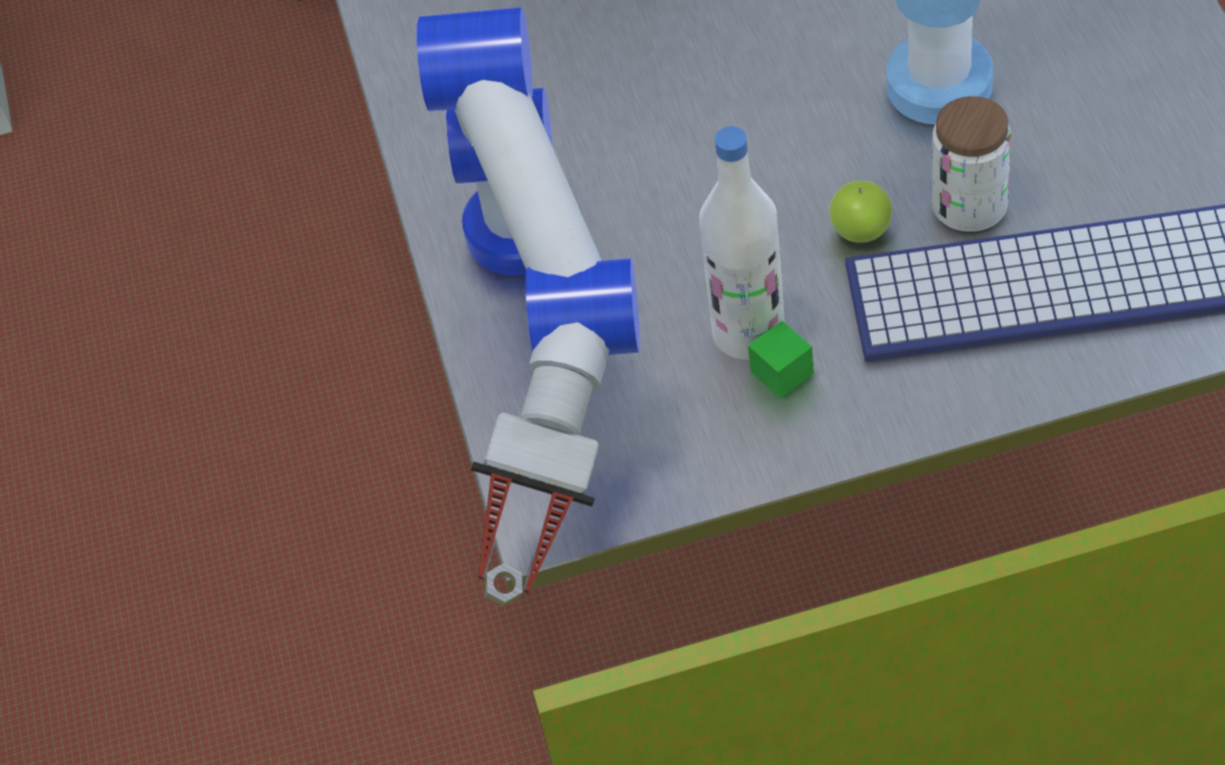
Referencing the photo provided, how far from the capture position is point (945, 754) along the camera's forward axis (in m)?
2.085

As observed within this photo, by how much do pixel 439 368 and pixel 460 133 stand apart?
1015 mm

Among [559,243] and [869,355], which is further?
[869,355]

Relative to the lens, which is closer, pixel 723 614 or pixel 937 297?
pixel 937 297

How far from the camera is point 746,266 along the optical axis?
93.99 inches

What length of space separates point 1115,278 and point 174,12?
194.0 centimetres

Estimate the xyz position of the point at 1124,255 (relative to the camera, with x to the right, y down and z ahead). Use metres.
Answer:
(0.529, -0.131, 2.519)

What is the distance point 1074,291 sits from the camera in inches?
98.39

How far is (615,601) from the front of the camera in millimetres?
3199

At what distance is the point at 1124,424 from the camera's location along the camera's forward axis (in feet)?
10.762

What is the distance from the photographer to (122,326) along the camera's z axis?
3.557m

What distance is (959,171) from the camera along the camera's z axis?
2.499 m

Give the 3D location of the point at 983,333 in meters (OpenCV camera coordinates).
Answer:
(0.378, -0.050, 2.483)

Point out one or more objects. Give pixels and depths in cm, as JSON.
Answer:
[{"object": "jar", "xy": [970, 163], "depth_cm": 248.5}, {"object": "keyboard", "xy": [1039, 283], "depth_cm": 250.9}]

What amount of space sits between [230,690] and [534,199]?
1.143 metres

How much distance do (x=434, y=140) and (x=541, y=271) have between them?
49.2 cm

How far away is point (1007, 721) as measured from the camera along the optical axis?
6.785 ft

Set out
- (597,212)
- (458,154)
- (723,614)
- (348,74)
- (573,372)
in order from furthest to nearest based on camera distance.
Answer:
1. (348,74)
2. (723,614)
3. (597,212)
4. (458,154)
5. (573,372)
